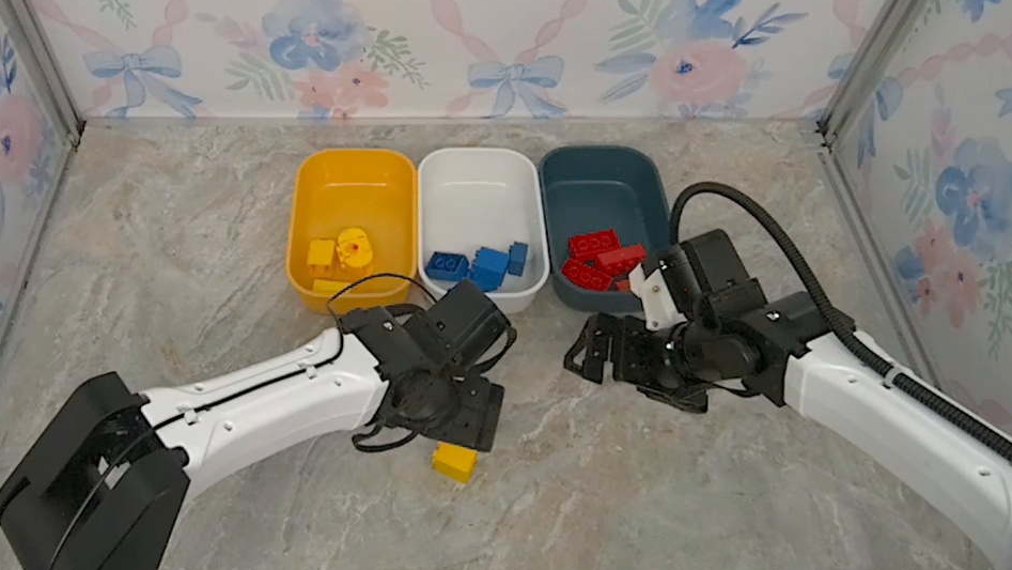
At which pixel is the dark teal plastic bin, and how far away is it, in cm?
(619, 190), 113.4 cm
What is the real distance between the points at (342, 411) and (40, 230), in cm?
77.7
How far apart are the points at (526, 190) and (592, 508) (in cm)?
42.0
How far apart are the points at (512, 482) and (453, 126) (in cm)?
55.5
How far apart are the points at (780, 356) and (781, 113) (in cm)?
79.1
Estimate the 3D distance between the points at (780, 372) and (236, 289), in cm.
67.4
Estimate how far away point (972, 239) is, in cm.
97.3
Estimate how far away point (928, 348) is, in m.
1.049
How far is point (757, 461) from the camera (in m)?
0.903
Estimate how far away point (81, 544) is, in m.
0.444
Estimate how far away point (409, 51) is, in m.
1.176
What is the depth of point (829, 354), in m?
0.568
